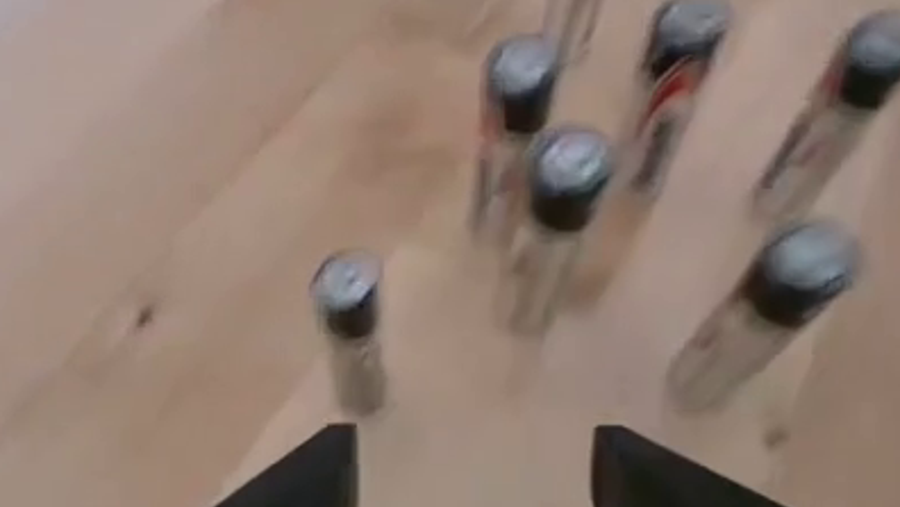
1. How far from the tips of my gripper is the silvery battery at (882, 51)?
~0.113 meters.
